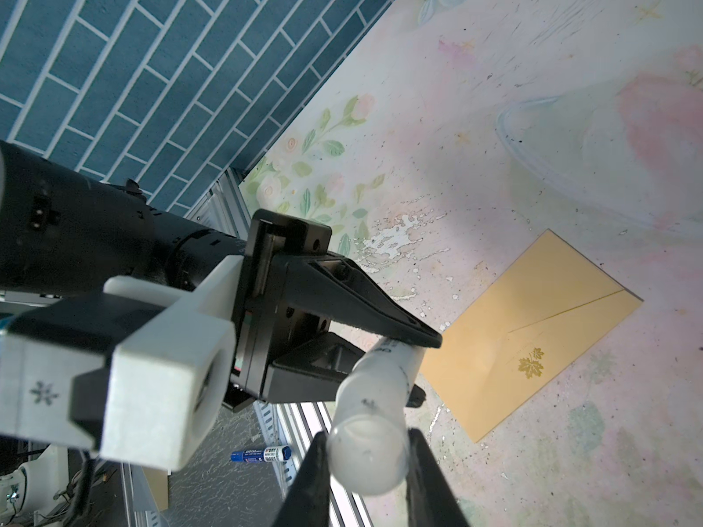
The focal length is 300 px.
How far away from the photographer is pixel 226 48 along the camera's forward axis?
52.2cm

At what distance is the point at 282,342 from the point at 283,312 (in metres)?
0.016

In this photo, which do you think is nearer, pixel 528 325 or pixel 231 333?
pixel 231 333

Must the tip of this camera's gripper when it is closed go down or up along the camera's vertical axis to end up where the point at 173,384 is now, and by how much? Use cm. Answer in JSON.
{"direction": "up", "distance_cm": 2.6}

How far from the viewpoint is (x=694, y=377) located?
0.252 meters

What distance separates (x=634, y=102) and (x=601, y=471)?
14.37 inches

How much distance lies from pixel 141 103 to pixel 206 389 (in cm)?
60.9

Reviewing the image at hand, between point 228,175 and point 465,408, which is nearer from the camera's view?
point 465,408

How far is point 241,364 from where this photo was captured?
0.152 meters

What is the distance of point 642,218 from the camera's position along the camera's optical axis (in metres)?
0.295

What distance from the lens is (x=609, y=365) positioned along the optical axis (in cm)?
28.5

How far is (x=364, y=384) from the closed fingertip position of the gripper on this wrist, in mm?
18

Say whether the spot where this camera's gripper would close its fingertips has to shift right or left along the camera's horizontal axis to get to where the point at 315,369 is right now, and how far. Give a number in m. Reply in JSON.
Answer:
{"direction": "left", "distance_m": 0.021}

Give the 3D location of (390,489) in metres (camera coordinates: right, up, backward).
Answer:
(0.011, -0.059, -0.080)

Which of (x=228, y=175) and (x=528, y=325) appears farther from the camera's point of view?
(x=228, y=175)

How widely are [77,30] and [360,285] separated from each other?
551 mm

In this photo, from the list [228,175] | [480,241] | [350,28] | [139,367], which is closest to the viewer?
[139,367]

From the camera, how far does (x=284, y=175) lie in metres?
0.587

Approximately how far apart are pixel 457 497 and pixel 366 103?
549 mm

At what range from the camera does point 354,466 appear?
0.081m

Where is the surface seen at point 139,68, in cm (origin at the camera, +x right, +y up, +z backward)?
(-33.0, 28.4, -49.1)

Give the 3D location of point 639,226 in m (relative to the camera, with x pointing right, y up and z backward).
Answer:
(0.297, 0.036, -0.294)

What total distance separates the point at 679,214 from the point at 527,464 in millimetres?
283

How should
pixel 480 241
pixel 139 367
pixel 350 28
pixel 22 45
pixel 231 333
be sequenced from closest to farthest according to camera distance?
pixel 139 367
pixel 231 333
pixel 480 241
pixel 22 45
pixel 350 28

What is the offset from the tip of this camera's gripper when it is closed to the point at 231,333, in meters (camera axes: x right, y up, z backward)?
(-0.042, 0.033, -0.006)

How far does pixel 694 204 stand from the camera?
0.277 m

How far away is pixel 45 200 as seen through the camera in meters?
0.125
